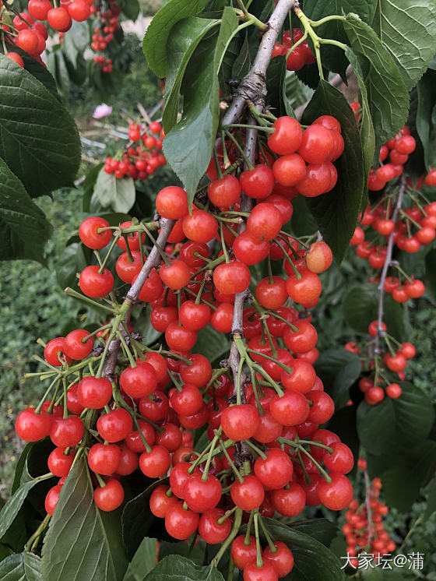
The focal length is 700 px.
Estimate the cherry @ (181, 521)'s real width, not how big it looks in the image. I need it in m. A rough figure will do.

0.02 m.

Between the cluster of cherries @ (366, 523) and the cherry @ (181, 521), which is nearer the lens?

The cherry.

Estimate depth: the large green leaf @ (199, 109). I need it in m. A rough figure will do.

0.34 m.

